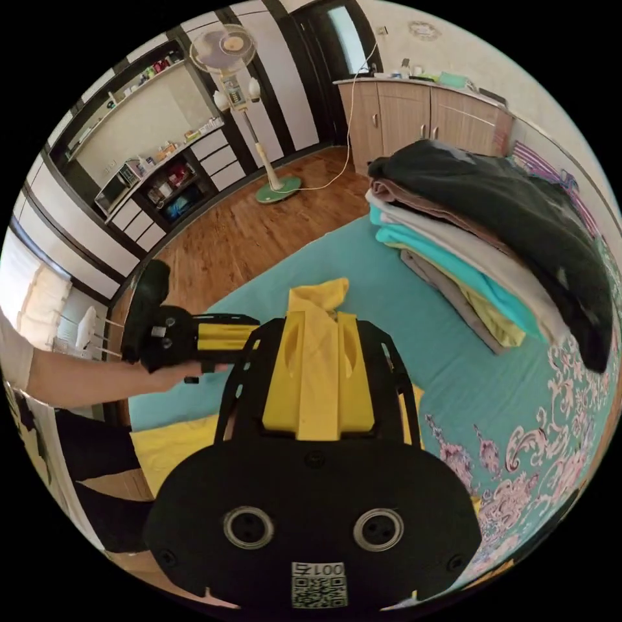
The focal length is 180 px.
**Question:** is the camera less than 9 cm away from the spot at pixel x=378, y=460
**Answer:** yes

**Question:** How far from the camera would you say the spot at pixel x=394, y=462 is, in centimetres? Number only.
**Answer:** 4.2

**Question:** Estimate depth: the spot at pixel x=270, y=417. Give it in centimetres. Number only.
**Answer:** 6.1

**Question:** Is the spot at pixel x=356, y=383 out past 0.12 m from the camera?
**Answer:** no

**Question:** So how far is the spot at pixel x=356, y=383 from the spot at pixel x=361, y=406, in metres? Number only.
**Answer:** 0.011

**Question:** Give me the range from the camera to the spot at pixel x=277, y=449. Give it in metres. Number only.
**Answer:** 0.047

